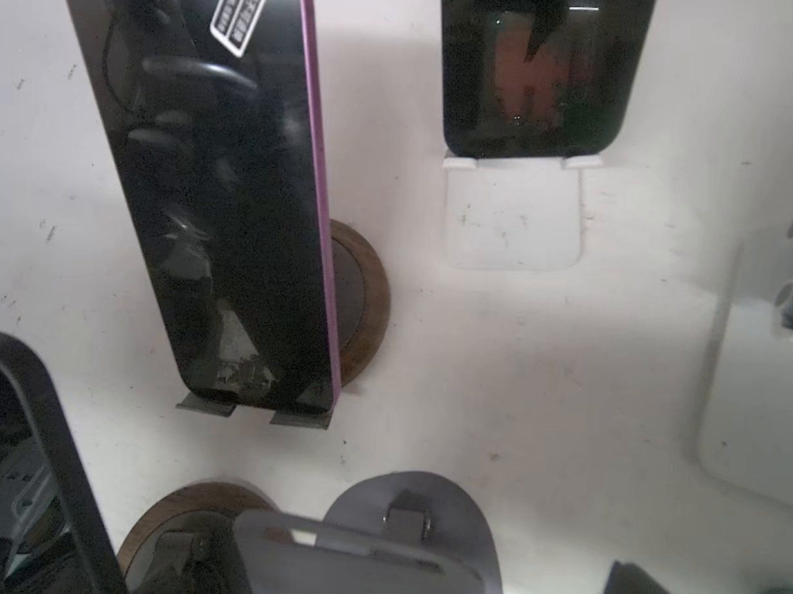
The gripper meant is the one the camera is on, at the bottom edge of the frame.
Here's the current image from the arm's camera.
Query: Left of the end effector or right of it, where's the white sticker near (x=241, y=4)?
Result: Left.
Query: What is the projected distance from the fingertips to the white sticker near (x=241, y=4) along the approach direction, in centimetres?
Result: 7.6 cm.
